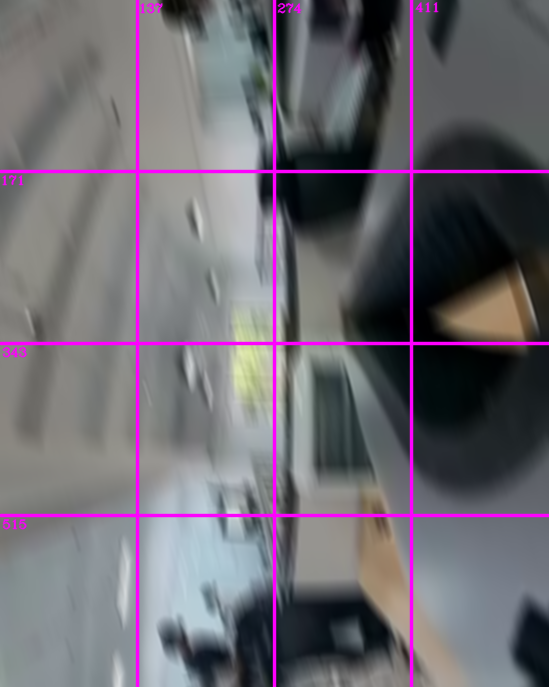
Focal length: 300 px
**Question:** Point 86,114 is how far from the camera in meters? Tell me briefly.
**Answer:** It's roughly 3.29m from the lens.

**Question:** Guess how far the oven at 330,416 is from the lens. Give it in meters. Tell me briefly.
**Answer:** I'd say 1.09m.

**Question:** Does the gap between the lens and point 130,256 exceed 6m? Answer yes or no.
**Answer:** No

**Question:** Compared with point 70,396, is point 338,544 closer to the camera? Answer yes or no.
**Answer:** Yes

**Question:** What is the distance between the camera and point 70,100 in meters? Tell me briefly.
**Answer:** The camera is 2.66m from point 70,100.

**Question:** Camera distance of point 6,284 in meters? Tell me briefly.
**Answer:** 2.17m, roughly.

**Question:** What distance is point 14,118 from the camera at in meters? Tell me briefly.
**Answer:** 1.93m from the camera.

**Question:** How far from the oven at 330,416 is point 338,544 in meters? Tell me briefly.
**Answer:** 0.47m

